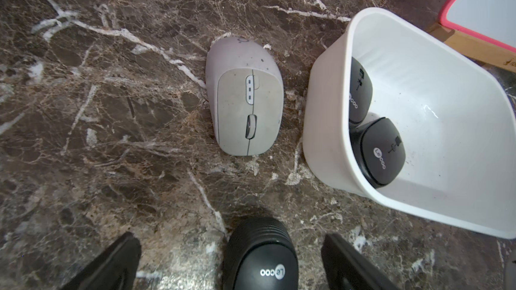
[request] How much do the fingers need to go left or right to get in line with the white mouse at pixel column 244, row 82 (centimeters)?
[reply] Right: 1.1 centimeters.
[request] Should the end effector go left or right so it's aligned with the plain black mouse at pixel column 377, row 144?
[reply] Right.
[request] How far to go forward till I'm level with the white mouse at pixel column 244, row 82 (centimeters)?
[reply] Around 9.5 centimeters.
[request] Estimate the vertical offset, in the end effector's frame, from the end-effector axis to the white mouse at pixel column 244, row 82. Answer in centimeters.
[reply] Up: 4.8 centimeters.
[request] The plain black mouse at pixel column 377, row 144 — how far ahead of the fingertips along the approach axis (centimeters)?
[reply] Around 11.1 centimeters.
